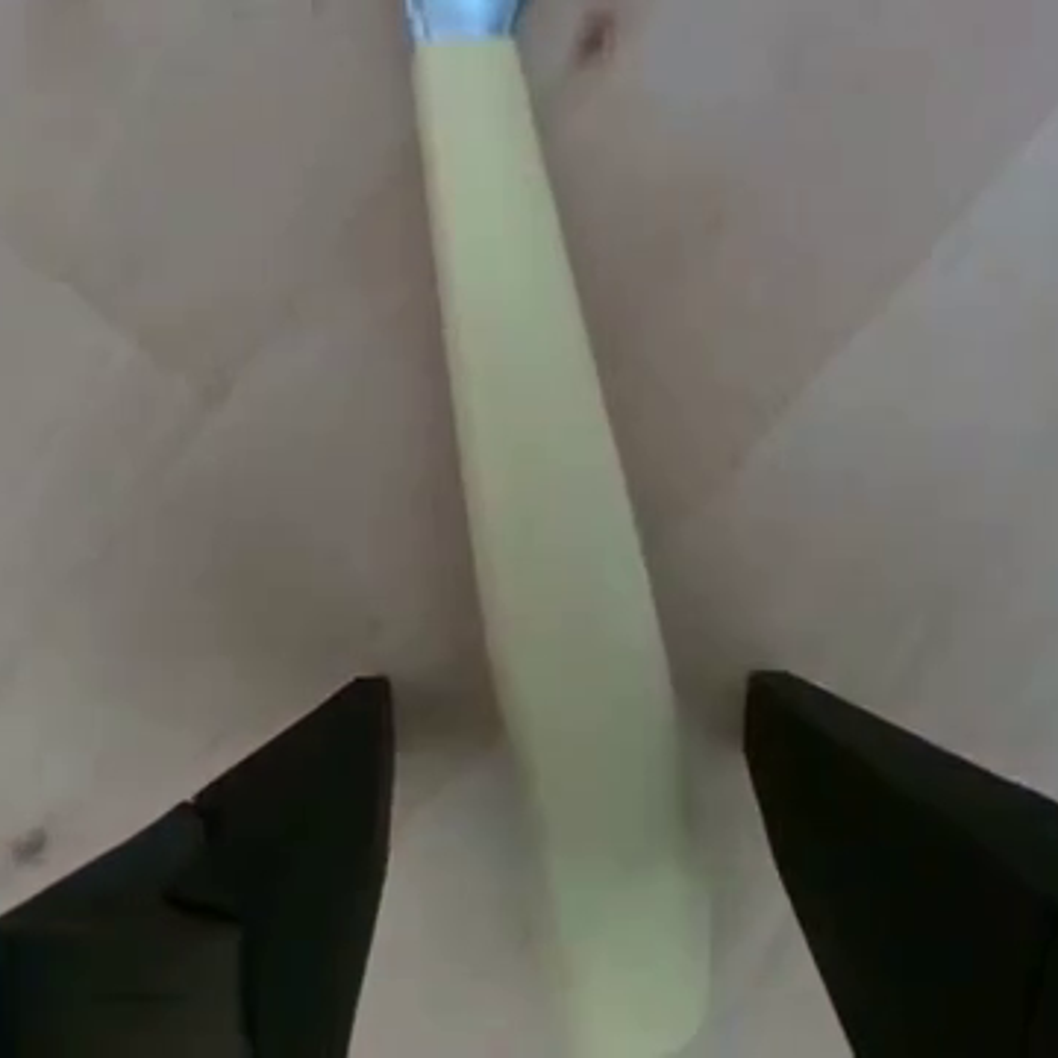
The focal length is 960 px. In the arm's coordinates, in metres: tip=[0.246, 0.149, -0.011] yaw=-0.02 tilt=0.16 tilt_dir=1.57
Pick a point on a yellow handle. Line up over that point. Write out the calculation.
Yellow handle: at (574, 642)
Spot straight below the gripper: (562, 705)
Gap right in the image ≈ 0.000 m
Gap up in the image ≈ 0.013 m
Image right, in the arm's axes = (cos(yaw), sin(yaw)) = (cos(-0.02), sin(-0.02)) = (1.000, -0.020)
Image up, in the arm's axes = (-sin(yaw), cos(yaw)) = (0.020, 1.000)
Move = gap right × image right + gap up × image up = 0.000 × (1.000, -0.020) + 0.013 × (0.020, 1.000) = (0.000, 0.013) m
New position = tip + move = (0.246, 0.149) + (0.000, 0.013) = (0.246, 0.162) m
Distance to move = √(0.000² + 0.013²) = 0.013 m
Lined up to begin with (within 0.02 m)? 0.013 < 0.02, so yes
